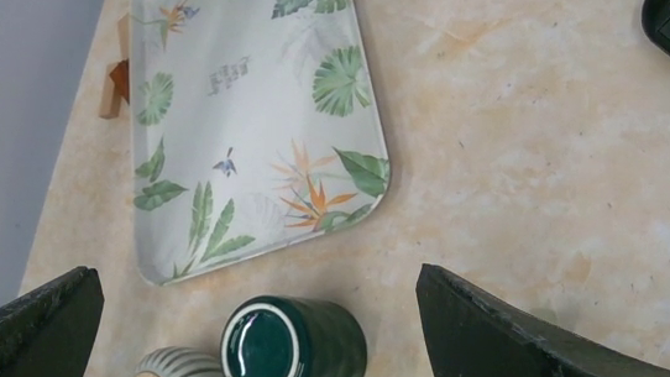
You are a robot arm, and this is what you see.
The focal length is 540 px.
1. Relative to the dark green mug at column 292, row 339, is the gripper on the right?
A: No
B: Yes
A: No
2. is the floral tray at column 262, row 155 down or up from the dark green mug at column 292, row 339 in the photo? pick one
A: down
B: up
B: up
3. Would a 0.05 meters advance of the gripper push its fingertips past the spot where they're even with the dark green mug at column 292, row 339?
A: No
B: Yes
A: No
